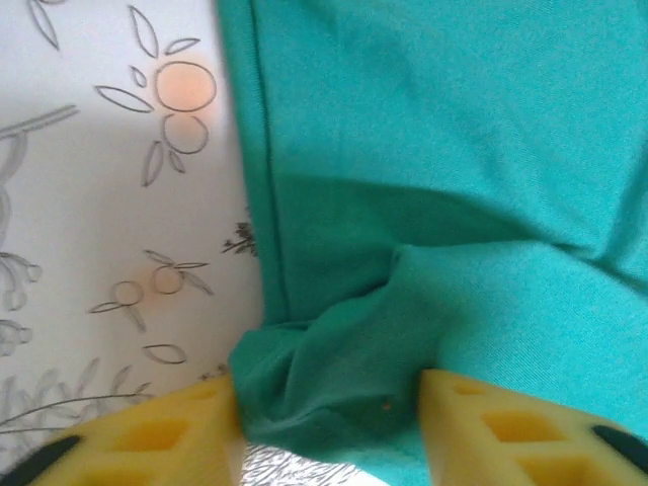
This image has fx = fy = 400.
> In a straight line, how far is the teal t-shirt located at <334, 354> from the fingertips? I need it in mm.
14 mm
